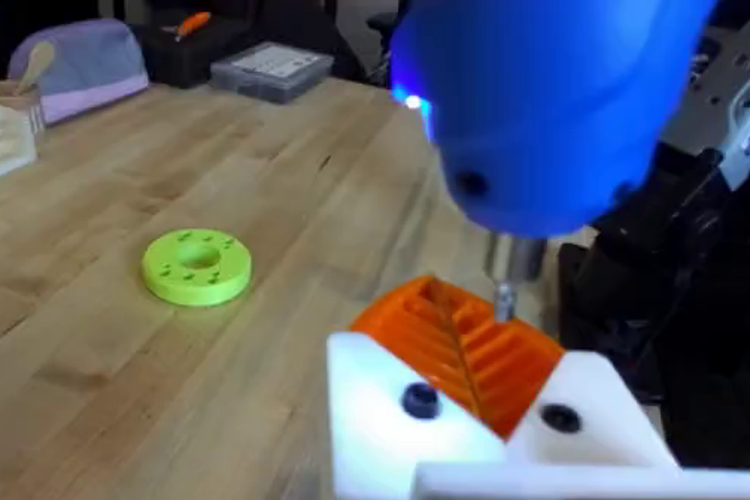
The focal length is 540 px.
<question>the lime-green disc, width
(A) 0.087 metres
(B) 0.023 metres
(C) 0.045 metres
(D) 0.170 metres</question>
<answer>(A) 0.087 metres</answer>
